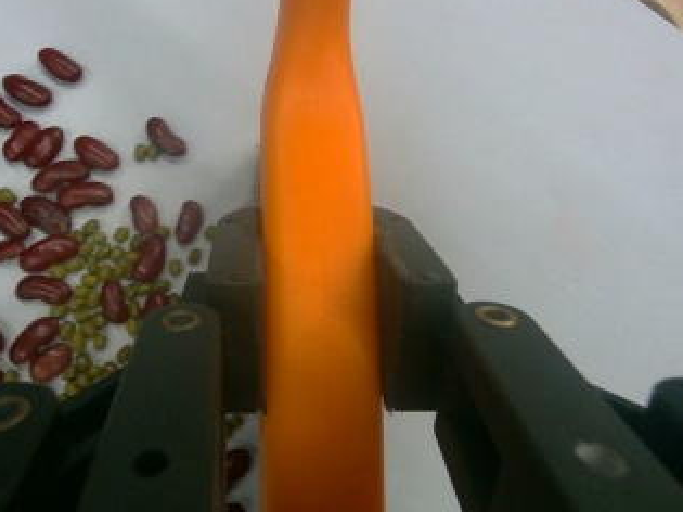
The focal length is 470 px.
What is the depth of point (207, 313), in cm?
7.5
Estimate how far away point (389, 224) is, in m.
0.096
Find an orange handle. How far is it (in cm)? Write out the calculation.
Position in the image: (324, 413)
Opposite edges: (265, 251), (371, 251)
Size in pixels = 371 - 265 = 106 px
Actual size ~ 2.0 cm
Depth = focal length * actual size / size in pixels = 470 * 2.0 / 106 = 8.9 cm
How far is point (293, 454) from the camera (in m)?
0.082
